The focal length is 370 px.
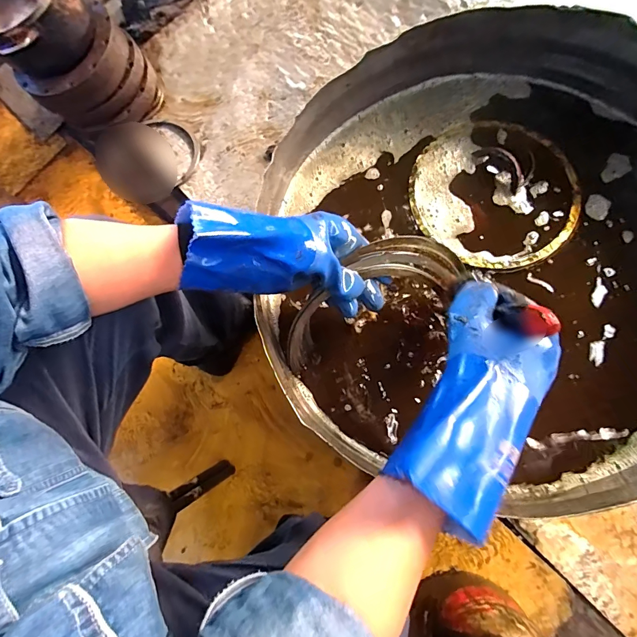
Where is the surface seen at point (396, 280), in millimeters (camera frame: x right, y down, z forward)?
(101, -49, 479)

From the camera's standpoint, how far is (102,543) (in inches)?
9.70

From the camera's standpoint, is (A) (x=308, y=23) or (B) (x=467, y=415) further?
(A) (x=308, y=23)

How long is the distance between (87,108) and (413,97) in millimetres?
700

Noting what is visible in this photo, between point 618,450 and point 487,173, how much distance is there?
366 millimetres

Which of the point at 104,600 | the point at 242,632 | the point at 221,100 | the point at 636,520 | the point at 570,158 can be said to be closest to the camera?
the point at 104,600

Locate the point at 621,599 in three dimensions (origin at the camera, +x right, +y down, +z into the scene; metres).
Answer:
(0.499, 0.462, 0.612)

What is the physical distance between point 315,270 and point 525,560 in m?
0.651

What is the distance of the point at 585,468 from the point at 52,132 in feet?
4.154

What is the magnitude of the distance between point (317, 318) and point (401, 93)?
35.3cm

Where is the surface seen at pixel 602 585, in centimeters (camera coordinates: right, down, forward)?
(47.3, 44.6, 62.1)

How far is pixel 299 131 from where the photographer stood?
458mm

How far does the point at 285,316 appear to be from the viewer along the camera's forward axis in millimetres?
487

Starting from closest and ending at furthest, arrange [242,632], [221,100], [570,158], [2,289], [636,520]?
[242,632] → [2,289] → [570,158] → [636,520] → [221,100]

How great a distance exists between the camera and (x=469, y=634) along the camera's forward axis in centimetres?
48.4

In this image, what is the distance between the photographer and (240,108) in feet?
2.866

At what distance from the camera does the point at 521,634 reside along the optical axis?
47.8 centimetres

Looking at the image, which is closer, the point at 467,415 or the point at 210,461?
the point at 467,415

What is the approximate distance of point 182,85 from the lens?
900 mm

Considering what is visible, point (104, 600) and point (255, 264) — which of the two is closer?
point (104, 600)

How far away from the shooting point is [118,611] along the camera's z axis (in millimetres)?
206

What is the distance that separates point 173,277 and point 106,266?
5.3cm

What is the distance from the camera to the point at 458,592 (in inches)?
22.97
